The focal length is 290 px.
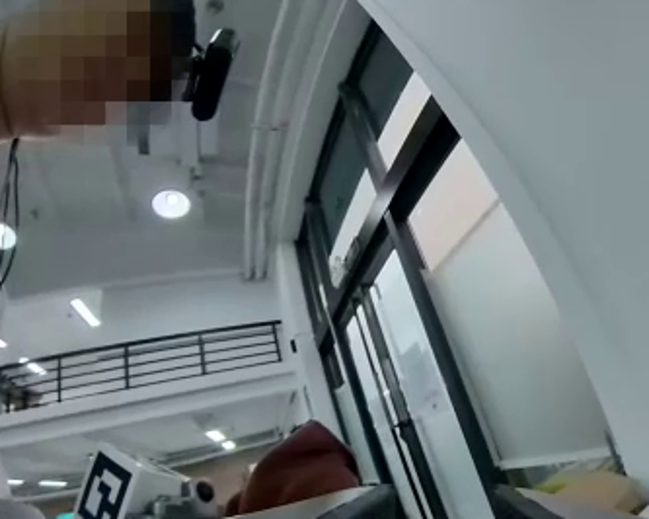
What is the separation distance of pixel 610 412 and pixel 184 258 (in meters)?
5.900

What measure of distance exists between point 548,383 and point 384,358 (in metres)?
1.432

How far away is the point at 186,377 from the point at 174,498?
16.318 ft

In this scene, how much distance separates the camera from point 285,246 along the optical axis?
5.270m

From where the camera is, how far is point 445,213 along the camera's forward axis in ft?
5.556

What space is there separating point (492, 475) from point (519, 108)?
166.1cm

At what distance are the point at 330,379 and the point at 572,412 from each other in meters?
3.240

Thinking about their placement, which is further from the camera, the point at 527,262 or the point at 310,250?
the point at 310,250

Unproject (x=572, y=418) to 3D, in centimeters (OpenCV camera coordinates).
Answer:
(95.1, 59.6, 75.9)

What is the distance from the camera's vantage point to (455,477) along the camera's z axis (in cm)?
137.7

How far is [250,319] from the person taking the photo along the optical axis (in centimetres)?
521.2

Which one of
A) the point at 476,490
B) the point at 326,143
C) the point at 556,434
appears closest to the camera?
the point at 556,434

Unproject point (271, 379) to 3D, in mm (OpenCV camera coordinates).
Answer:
(-913, 1828, 4575)

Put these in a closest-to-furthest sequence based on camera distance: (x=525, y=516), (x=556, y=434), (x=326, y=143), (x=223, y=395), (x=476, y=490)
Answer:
(x=525, y=516) → (x=556, y=434) → (x=476, y=490) → (x=326, y=143) → (x=223, y=395)

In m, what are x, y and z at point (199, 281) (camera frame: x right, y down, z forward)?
(-2.233, 0.324, 5.504)

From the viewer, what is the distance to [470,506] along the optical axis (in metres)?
1.213

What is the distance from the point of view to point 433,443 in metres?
1.606

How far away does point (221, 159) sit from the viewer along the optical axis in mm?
4509

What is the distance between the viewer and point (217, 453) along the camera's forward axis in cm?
438.3

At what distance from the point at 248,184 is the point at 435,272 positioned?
3499mm

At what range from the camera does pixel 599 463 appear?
0.598 m

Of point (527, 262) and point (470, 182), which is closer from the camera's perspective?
point (527, 262)
